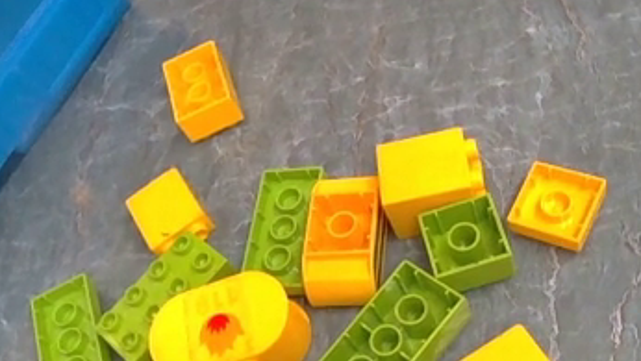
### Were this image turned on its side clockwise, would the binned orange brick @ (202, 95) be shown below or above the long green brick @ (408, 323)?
above

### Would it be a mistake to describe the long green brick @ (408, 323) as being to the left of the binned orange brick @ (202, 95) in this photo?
yes

